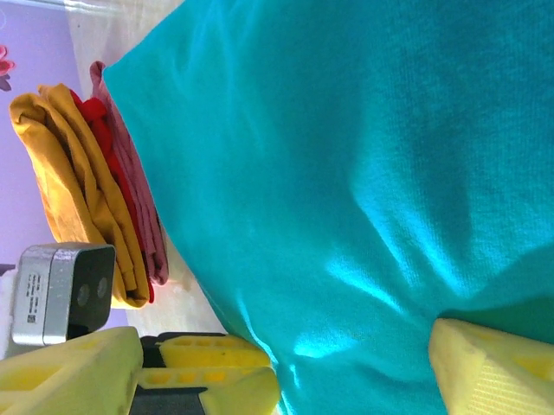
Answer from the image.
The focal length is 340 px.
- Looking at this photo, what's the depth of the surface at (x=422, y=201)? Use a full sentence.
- Along the camera's viewing axis, the surface at (x=422, y=201) is 3 inches out.
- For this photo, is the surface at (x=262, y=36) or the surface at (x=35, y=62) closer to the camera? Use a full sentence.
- Measured from the camera, the closer of the surface at (x=262, y=36) and the surface at (x=35, y=62) is the surface at (x=262, y=36).
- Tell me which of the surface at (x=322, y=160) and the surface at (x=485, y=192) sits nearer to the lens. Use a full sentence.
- Depth-wise, of the surface at (x=322, y=160) and the surface at (x=485, y=192), the nearer is the surface at (x=485, y=192).
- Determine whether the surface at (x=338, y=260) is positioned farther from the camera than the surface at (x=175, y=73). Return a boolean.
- false
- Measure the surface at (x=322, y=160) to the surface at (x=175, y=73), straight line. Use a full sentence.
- The Euclidean distance from the surface at (x=322, y=160) to the surface at (x=175, y=73) measures 4 inches.
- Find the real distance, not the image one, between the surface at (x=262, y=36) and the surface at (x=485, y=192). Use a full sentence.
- The straight-line distance between the surface at (x=262, y=36) and the surface at (x=485, y=192) is 3 inches.
